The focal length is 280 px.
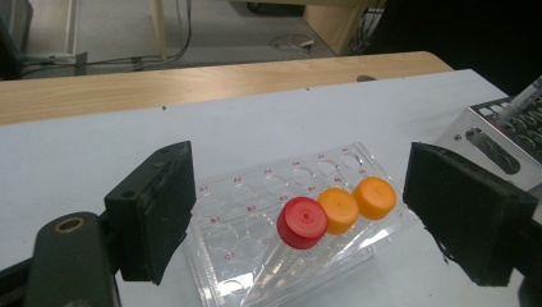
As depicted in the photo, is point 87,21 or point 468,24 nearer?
point 468,24

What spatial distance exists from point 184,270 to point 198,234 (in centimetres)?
7.2

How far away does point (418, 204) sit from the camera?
0.10 m

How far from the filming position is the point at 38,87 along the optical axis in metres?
0.33

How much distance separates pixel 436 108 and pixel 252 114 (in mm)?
305

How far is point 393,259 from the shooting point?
255mm

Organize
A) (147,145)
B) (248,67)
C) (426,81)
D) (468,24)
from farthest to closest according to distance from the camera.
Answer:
(468,24)
(426,81)
(248,67)
(147,145)

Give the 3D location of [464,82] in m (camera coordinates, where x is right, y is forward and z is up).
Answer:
(0.367, 0.521, 0.135)

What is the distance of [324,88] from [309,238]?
33.3 centimetres

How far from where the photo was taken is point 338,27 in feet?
6.29

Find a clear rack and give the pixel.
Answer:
(256, 197)

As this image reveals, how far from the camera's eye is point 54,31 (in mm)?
1526

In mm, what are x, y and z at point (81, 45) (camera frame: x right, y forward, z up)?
(-1042, 1513, 595)

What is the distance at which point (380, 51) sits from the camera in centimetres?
147.0

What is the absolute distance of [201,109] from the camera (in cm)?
33.5

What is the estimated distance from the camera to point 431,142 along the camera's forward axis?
38.1 centimetres

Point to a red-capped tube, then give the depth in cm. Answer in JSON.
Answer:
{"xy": [299, 224], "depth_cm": 11.6}

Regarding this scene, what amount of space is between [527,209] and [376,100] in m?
0.38

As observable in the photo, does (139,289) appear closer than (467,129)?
Yes
